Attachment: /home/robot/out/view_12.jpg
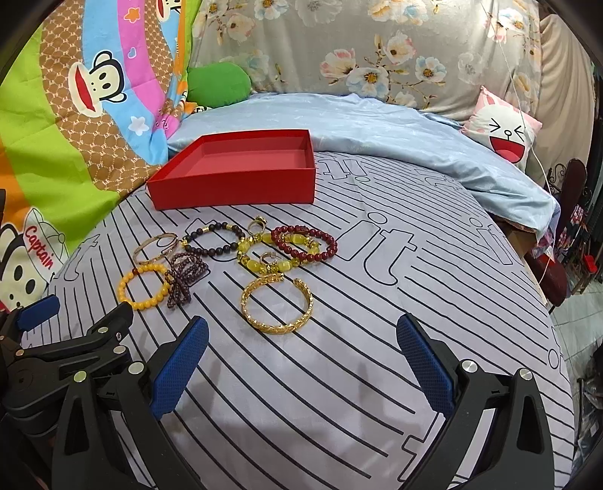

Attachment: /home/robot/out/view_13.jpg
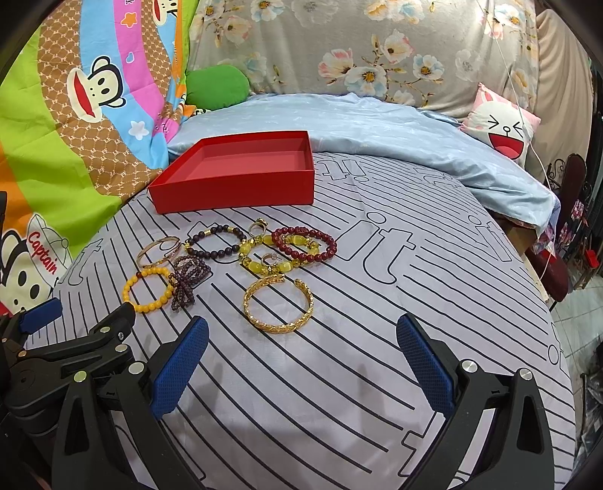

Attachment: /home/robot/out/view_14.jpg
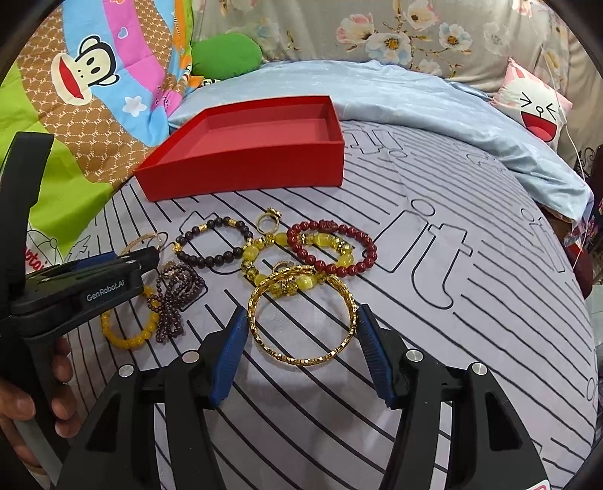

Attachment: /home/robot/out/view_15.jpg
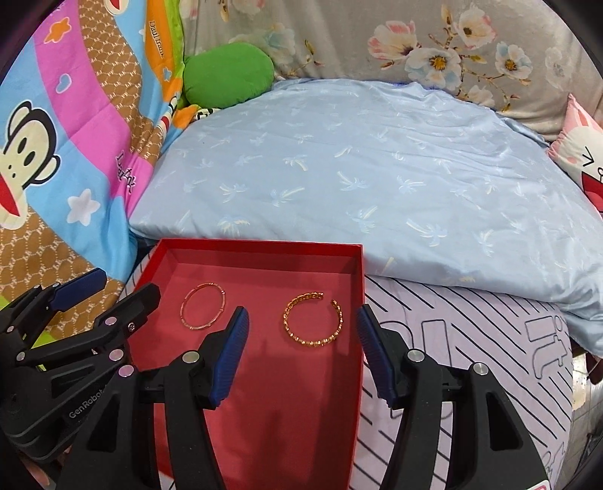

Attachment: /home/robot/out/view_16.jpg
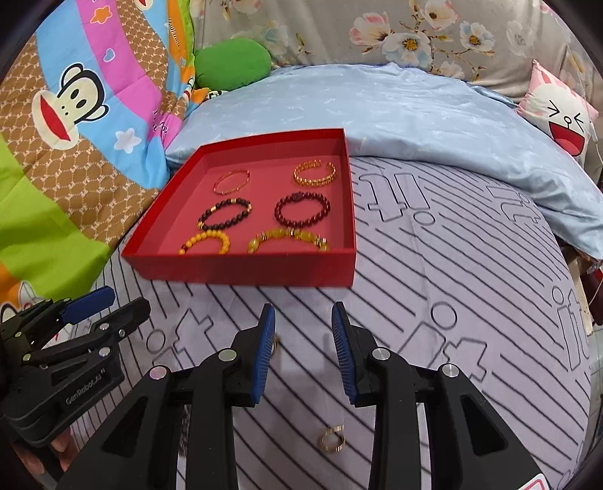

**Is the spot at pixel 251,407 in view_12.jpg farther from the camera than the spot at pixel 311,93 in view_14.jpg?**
No

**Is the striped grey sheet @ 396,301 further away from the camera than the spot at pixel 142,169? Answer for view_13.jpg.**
No

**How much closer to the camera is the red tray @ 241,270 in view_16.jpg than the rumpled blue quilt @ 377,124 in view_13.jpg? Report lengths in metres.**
0.413 meters

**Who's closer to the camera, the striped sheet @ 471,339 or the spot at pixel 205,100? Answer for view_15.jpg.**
The striped sheet @ 471,339

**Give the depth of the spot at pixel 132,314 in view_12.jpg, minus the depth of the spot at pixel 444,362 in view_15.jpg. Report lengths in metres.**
-0.044 meters

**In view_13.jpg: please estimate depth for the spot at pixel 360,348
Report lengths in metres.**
0.166 meters

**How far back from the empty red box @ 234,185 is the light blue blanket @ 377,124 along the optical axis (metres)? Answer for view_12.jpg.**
0.322 meters

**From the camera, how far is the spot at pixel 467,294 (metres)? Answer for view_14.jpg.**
0.143 meters

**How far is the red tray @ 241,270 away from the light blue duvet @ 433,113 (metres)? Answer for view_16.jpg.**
0.503 meters

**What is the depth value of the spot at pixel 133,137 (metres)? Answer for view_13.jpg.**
0.400 meters

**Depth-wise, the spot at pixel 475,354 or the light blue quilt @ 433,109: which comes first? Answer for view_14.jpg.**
The spot at pixel 475,354

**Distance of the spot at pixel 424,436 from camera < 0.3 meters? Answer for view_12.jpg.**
Yes

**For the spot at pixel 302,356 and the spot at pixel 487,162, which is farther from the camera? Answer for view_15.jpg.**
The spot at pixel 487,162

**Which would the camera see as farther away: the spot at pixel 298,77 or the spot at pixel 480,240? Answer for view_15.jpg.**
The spot at pixel 298,77

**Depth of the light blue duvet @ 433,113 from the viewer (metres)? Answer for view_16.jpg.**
0.384 meters

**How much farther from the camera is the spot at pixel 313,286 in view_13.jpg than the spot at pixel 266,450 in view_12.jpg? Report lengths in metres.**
0.106 meters

